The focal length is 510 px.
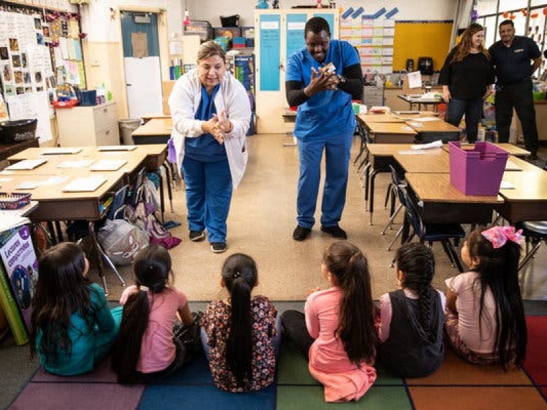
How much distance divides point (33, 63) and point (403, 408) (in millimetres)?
5529

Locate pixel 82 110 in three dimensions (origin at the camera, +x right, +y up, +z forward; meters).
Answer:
(-2.42, 1.20, 6.42)

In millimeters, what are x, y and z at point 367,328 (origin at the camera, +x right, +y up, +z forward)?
(367, -482, 1983)

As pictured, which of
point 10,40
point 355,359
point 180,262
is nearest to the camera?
point 355,359

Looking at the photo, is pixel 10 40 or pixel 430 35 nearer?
pixel 10 40

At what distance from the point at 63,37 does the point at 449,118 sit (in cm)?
491

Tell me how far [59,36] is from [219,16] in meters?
3.67

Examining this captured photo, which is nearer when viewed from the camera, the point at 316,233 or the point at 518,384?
the point at 518,384

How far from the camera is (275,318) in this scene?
217 cm

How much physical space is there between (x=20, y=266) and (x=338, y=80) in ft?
6.99

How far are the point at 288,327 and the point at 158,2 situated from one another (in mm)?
7173

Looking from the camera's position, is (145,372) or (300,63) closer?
(145,372)

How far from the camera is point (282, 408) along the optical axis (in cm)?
203

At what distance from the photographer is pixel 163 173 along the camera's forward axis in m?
5.61

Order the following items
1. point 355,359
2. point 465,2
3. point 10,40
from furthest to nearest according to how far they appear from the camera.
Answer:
point 465,2 → point 10,40 → point 355,359

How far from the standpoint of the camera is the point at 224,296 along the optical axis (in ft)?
9.74

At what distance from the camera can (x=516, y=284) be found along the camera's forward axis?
2.12 metres

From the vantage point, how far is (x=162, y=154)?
4223mm

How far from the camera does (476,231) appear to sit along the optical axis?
2219 millimetres

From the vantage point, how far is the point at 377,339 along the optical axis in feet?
7.08

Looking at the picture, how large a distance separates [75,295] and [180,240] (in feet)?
5.81

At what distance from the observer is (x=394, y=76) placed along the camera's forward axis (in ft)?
31.7

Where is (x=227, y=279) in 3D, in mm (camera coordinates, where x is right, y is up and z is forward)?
(-176, -285, 1937)
